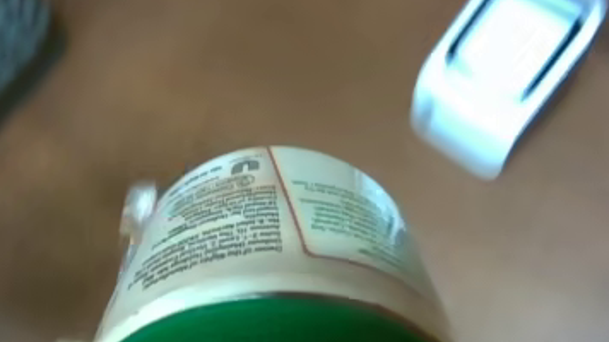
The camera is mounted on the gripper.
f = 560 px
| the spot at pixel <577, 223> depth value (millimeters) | 418 |
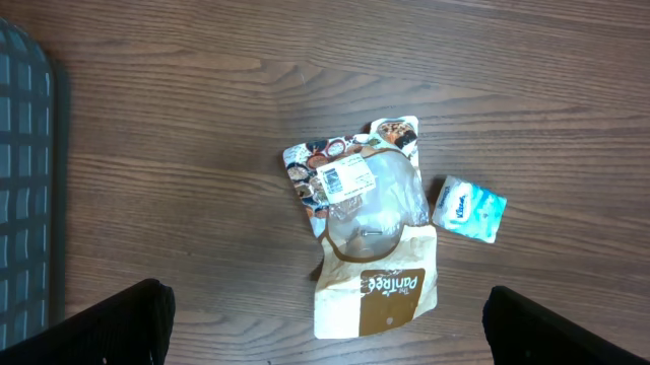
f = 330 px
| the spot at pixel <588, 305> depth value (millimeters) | 390 |
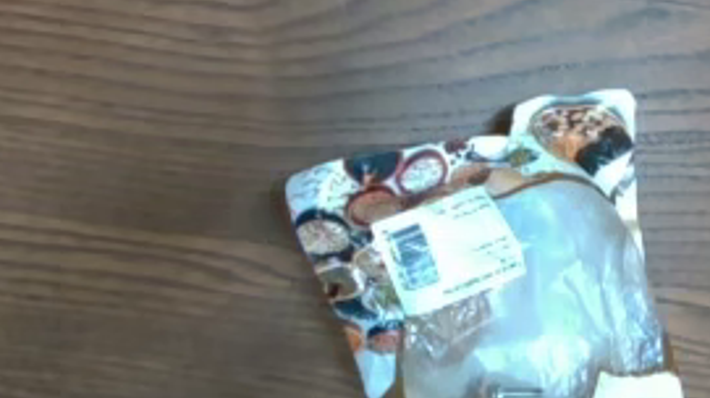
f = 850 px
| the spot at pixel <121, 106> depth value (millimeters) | 367 |
